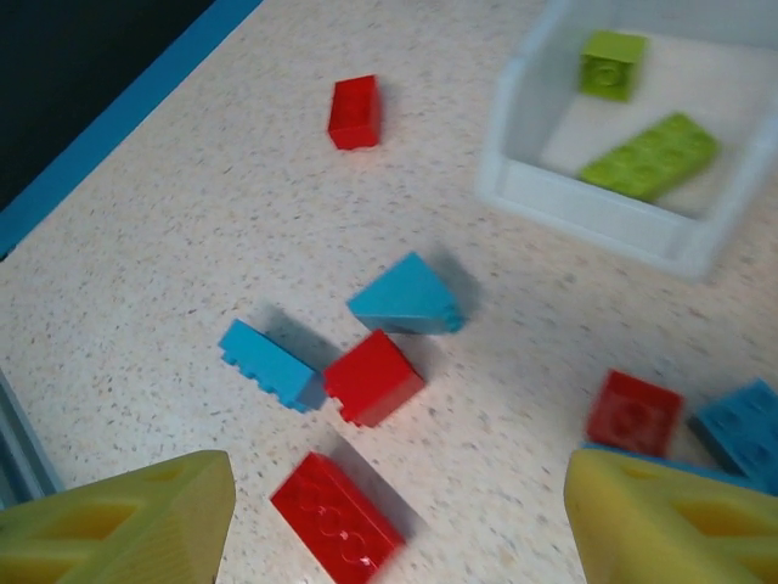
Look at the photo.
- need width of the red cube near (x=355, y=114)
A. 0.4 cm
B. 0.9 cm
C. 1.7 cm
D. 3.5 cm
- D
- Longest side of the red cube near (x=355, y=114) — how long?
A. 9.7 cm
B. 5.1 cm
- B
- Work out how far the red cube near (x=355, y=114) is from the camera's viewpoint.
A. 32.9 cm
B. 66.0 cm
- A
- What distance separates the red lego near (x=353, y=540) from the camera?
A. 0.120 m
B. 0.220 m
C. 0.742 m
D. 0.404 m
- B
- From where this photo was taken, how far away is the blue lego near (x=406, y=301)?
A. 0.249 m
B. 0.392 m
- A
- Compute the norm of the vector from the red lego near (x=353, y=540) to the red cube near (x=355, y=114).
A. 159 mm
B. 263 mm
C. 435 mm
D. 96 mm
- B
